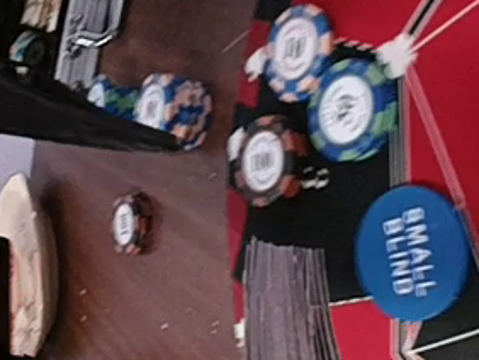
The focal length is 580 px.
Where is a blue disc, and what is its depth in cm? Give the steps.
Pixel: (411, 233)
Opposite edges: (412, 185), (412, 321)
Apparent size = 321 − 185 = 136 px
Actual size ≈ 4.9 cm
Depth = focal length × actual size ÷ apparent size = 580 × 4.9 ÷ 136 = 20.9 cm
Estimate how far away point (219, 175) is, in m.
0.30
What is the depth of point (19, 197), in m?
0.51
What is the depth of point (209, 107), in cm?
31.4
